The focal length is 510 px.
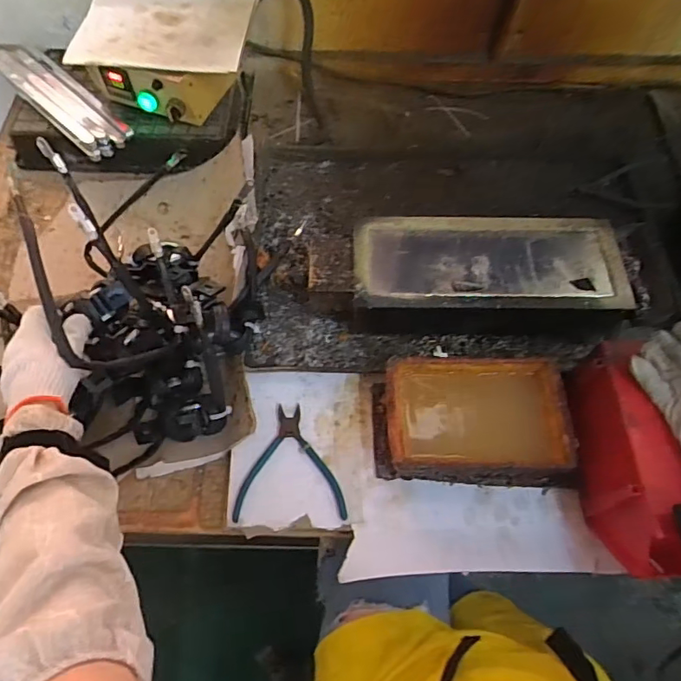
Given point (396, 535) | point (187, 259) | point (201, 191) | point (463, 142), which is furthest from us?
point (463, 142)

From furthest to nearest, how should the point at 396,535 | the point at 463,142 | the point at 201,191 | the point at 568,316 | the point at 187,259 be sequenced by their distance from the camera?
the point at 463,142, the point at 201,191, the point at 187,259, the point at 568,316, the point at 396,535

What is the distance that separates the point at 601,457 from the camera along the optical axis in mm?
556

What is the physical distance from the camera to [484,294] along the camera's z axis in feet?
2.092

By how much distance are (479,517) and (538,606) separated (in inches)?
38.87

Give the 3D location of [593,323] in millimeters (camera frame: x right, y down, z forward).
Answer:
(330, -22, 669)

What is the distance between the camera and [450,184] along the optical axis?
2.793 ft

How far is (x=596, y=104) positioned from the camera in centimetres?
91.6

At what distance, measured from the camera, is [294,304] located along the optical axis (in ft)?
2.384

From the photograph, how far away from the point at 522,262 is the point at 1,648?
629 mm

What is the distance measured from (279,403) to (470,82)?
698 mm

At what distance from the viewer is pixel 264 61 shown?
0.968m

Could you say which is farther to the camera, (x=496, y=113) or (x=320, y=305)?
(x=496, y=113)

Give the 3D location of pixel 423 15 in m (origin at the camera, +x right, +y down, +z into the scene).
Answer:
(0.144, -0.565, 0.893)

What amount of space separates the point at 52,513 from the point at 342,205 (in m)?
0.603

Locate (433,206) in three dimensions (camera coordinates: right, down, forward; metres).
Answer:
(0.151, -0.216, 0.832)

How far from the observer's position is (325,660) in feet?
1.913

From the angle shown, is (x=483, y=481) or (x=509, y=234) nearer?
(x=483, y=481)

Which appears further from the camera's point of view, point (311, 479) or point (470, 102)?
point (470, 102)

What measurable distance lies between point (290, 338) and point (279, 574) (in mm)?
790

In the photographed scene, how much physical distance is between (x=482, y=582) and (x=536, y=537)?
97.4 cm

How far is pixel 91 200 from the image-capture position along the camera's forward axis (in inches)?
32.27

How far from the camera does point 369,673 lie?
53.9 centimetres
